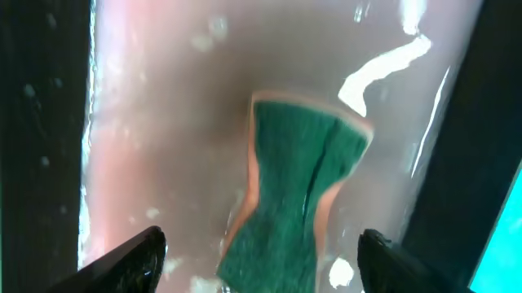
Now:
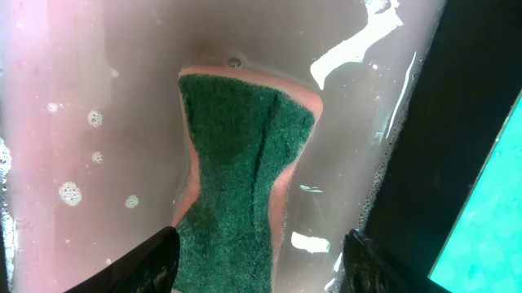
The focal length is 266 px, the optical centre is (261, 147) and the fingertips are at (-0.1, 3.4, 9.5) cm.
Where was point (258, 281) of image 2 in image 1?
[305, 286]
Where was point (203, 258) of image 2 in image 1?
[259, 261]
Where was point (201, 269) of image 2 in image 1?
[257, 272]
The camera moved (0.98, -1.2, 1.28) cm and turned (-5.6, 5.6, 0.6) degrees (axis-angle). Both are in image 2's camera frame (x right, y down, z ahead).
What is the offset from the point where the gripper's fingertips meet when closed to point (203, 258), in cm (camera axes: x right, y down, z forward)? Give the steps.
Match in image 1: (259, 261)
Lens distortion: small
Corrected for the turn = (259, 261) rotated by (5.6, -5.6, -0.6) degrees = (234, 232)
Disparity in x = 234 - 203 = 31 px
Pixels from centre = 234 - 261 = -27 px
Depth = (focal length * move right - pixels from centre * move ahead) / disparity = (266 * 0.98 - (-27) * 1.28) / 31 = (260.68 - (-34.56)) / 31 = 295.24 / 31 = 9.5 cm
Right of the camera = (x - centre x) * depth / focal length = (203 - 261) * 9.5 / 266 = -2.1 cm
Down from the camera = (y - centre y) * depth / focal length = (258 - 147) * 9.5 / 266 = 4.0 cm
From the fingertips = (right, down, depth) - fingertips = (-2.1, 4.0, 9.5) - (-0.1, 3.4, 9.5) = (-2.0, 0.6, 0.0) cm
Would the fingertips close on that exact spot? maybe
